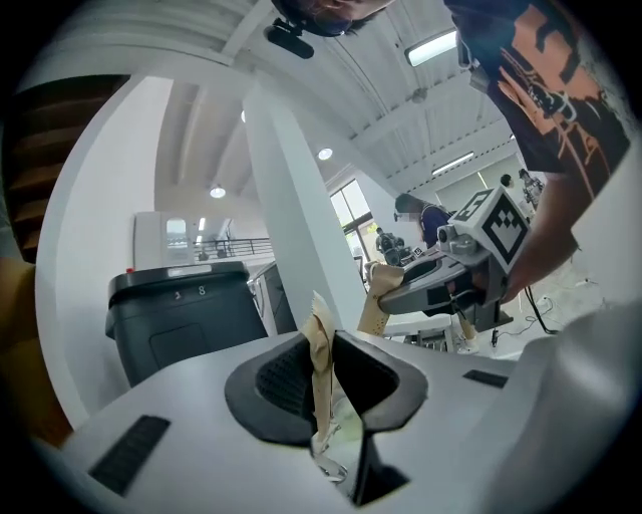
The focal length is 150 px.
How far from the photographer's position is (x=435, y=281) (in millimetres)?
135

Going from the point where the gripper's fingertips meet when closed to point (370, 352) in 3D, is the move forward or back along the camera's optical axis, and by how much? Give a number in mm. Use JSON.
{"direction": "back", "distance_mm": 42}

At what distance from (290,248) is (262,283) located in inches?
21.23

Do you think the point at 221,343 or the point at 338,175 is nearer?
the point at 221,343

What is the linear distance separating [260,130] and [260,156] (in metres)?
0.163

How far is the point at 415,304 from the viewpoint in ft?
0.488

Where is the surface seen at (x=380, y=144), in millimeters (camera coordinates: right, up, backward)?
(929, 1781, -1976)

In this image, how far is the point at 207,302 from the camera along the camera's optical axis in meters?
0.407

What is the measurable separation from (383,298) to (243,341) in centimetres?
51.3

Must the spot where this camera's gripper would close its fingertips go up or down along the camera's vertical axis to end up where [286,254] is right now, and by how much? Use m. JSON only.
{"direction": "up", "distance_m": 0.063}

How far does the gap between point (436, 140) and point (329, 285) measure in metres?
3.594

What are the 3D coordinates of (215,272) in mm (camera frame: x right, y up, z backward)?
(-337, -49, -422)

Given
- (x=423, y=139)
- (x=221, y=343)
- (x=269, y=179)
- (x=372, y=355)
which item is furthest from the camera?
(x=423, y=139)

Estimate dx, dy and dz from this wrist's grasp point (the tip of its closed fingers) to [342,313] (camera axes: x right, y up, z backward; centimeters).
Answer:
(5.6, -12.1, -33.6)

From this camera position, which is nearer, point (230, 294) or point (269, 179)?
point (230, 294)

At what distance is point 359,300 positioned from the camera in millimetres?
523

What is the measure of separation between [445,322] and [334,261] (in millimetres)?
549

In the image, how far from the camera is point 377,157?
2244mm

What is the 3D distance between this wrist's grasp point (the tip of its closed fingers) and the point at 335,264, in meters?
0.390

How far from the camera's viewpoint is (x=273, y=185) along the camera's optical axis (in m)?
0.565

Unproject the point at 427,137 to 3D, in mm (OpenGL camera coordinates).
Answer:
(1912, 2166, -1969)

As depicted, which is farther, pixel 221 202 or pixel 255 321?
pixel 221 202

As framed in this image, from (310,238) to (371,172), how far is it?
252.4 centimetres

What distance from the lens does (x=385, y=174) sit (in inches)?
108.35

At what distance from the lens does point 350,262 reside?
0.557 metres

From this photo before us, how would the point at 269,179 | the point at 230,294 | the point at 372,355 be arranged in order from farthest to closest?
1. the point at 269,179
2. the point at 230,294
3. the point at 372,355

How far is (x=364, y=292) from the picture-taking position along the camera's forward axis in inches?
21.92
